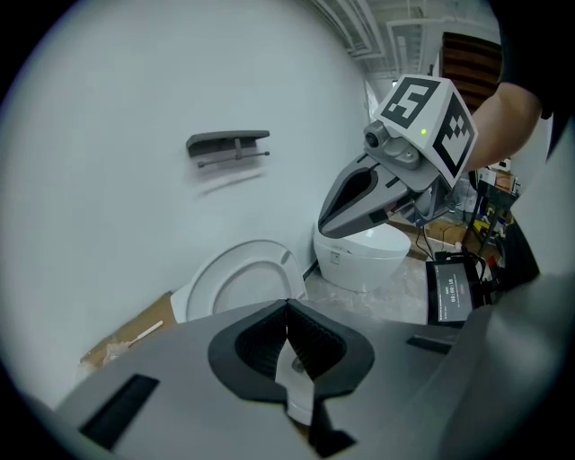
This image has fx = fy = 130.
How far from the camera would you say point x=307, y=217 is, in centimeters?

96.5 centimeters

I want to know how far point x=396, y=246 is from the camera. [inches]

27.4 inches

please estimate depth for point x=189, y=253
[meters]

0.430 meters

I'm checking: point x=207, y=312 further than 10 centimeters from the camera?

Yes

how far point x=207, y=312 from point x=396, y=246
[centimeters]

95.7 centimeters

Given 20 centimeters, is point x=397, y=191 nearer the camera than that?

Yes

